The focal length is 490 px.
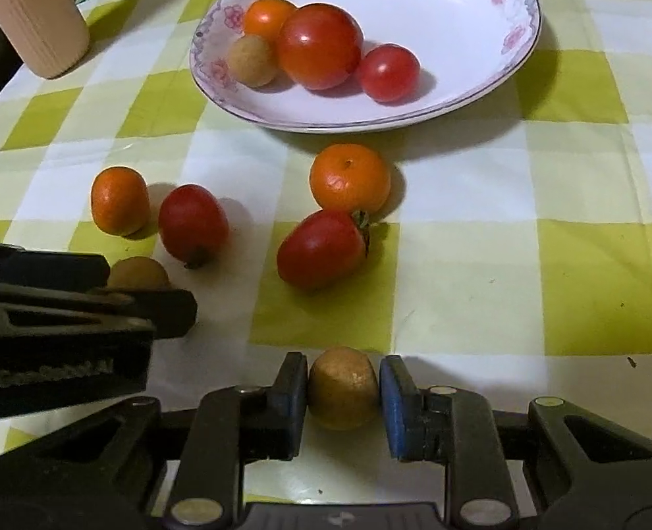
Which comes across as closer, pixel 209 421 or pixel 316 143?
pixel 209 421

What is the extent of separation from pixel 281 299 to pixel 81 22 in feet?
0.933

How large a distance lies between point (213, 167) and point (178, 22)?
0.159 m

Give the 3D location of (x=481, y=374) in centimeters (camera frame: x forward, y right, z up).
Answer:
(16.5, 5.5, -3.9)

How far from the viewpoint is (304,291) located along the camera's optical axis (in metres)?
0.197

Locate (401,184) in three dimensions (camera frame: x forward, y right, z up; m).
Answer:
(0.210, 0.033, 0.035)

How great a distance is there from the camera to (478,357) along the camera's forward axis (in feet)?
0.552

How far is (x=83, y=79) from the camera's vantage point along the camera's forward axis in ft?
1.013

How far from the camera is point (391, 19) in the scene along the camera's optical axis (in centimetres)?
25.8

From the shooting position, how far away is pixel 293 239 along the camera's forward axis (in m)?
0.187

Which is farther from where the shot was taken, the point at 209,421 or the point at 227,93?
the point at 227,93

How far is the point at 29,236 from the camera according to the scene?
0.243 m

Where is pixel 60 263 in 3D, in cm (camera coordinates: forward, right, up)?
(17.6, -10.6, 0.0)

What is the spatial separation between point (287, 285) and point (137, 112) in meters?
0.160

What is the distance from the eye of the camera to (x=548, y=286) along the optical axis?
0.174 m

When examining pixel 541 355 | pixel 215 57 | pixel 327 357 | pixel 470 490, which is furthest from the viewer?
pixel 215 57

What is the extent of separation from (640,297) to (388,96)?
0.141 meters

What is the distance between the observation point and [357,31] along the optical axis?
0.705 feet

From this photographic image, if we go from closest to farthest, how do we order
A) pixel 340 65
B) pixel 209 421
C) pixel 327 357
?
pixel 209 421, pixel 327 357, pixel 340 65

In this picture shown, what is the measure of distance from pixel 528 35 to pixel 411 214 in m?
0.101

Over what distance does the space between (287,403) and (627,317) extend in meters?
0.134

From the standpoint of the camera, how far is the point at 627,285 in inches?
6.51
